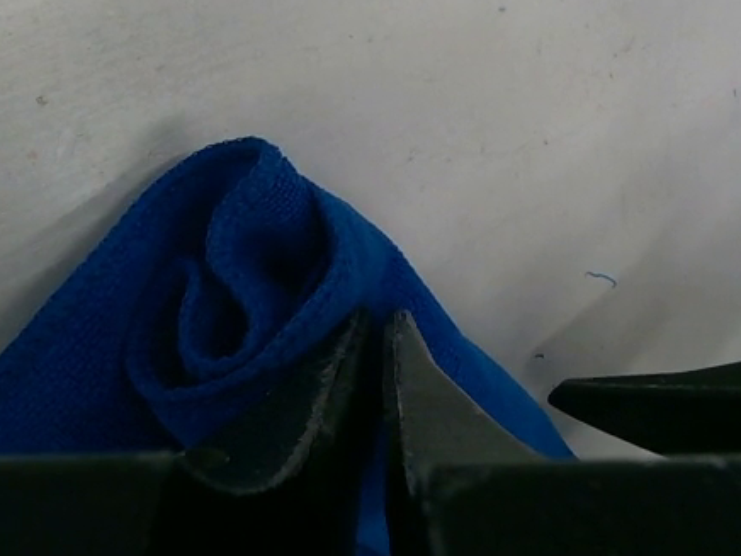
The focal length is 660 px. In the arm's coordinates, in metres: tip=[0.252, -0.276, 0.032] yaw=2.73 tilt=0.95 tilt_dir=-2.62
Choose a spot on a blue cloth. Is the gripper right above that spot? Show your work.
Blue cloth: at (235, 264)
Spot straight below the gripper: (313, 295)
Gap right in the picture ≈ -0.031 m
Gap up in the picture ≈ 0.015 m
Picture right, in the arm's axes = (cos(yaw), sin(yaw)) = (cos(2.73), sin(2.73)) = (-0.916, 0.400)
Picture up, in the arm's axes = (-sin(yaw), cos(yaw)) = (-0.400, -0.916)
Move = gap right · picture right + gap up · picture up = -0.031 · (-0.916, 0.400) + 0.015 · (-0.400, -0.916) = (0.022, -0.026) m
Goal = tip + move = (0.252, -0.276) + (0.022, -0.026) = (0.274, -0.302) m
Distance to move = √(0.022² + (-0.026)²) = 0.034 m
Lined up (within 0.02 m)? 0.034 ≥ 0.02, so no
